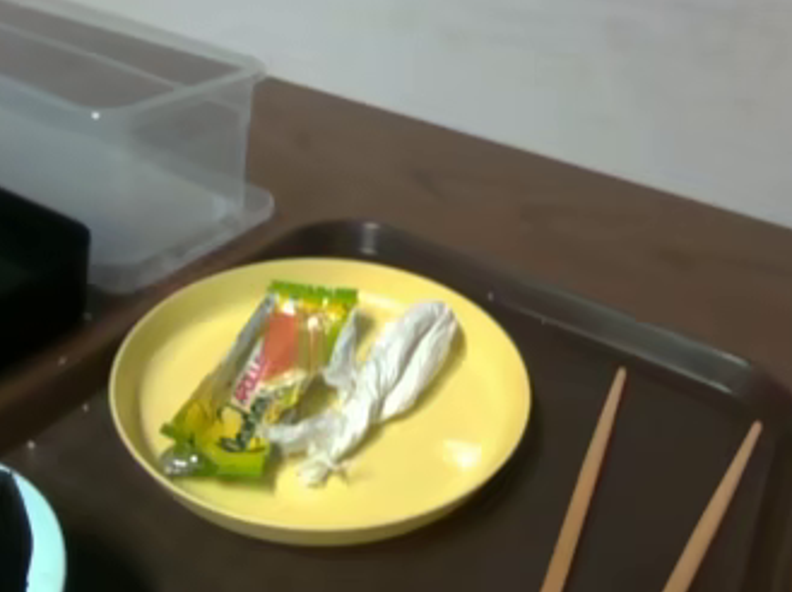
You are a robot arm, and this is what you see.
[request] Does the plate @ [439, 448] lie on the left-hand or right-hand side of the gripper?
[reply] right
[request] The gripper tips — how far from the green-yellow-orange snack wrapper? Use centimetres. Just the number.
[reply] 27.5
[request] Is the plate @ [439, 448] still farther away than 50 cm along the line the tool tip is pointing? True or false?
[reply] False
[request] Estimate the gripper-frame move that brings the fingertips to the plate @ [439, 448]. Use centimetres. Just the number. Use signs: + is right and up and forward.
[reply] (1.7, -14.7, 20.1)
